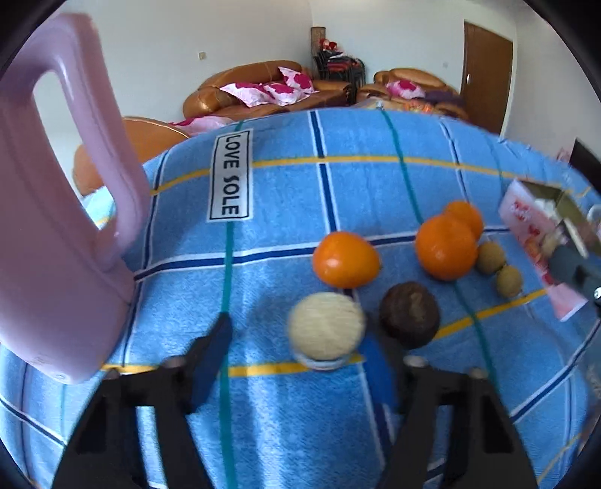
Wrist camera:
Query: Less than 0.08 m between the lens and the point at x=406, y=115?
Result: Nope
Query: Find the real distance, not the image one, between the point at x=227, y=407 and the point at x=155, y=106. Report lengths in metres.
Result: roughly 2.304 m
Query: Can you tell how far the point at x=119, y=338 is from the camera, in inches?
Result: Roughly 5.0 in.
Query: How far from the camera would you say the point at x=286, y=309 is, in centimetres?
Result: Depth: 13.3 cm.
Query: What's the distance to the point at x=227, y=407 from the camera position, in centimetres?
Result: Roughly 9.6 cm.
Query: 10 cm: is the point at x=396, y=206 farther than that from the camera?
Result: Yep
